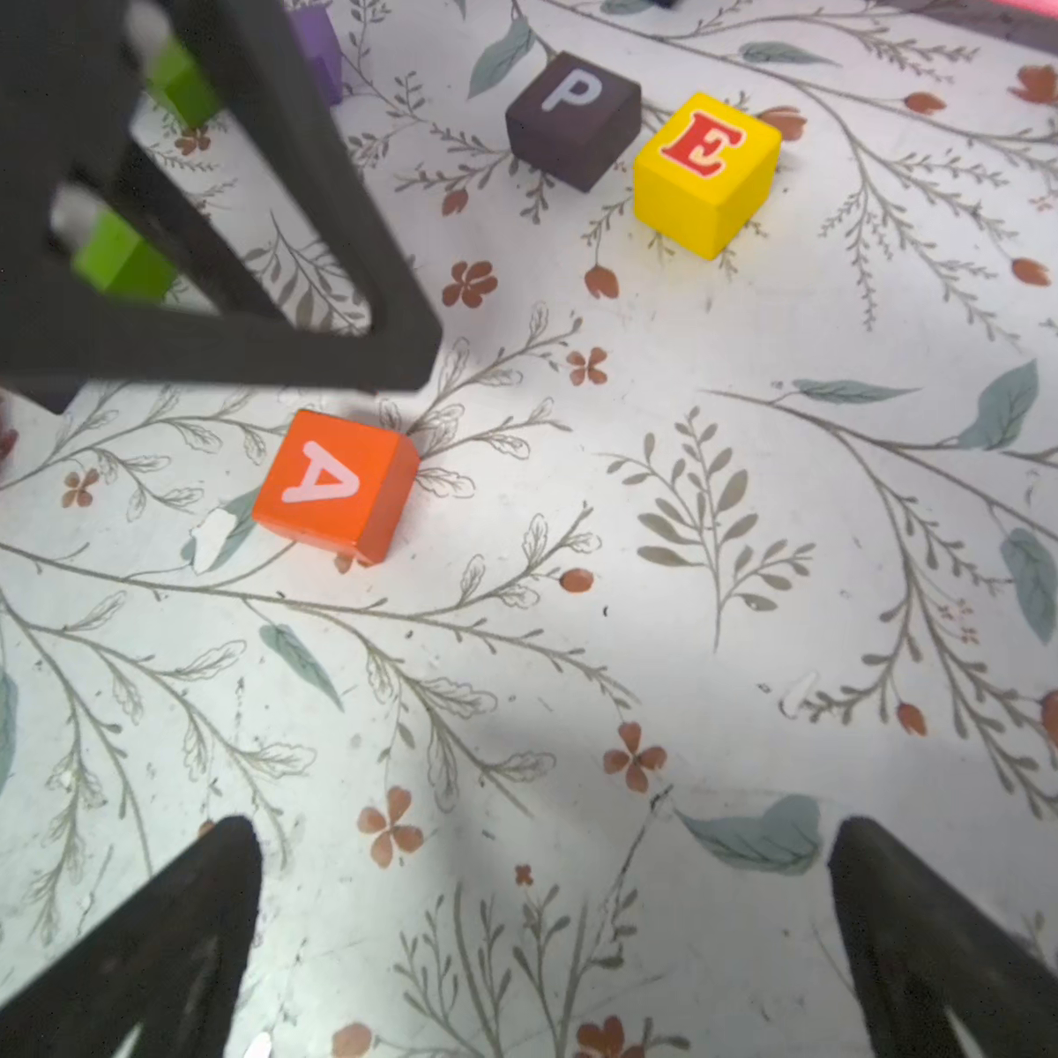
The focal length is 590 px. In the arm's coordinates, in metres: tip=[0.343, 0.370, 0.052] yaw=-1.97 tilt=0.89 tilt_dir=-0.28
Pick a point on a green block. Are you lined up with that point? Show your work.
Green block: pixel (176, 82)
Where the gripper would land if lowered vertically: (572, 846)
Offset right in the image ≈ -0.133 m
Offset up in the image ≈ 0.217 m
Image right, in the arm's axes = (cos(yaw), sin(yaw)) = (cos(-1.97), sin(-1.97)) = (-0.389, -0.921)
Image up, in the arm's axes = (-sin(yaw), cos(yaw)) = (0.921, -0.389)
Move = offset right · image right + offset up · image up = -0.133 · (-0.389, -0.921) + 0.217 · (0.921, -0.389) = (0.252, 0.038) m
Target = tip + move = (0.343, 0.370) + (0.252, 0.038) = (0.595, 0.408) m
Length of the move = √(0.252² + 0.038²) = 0.255 m
Lined up (within 0.02 m)? 0.255 ≥ 0.02, so no
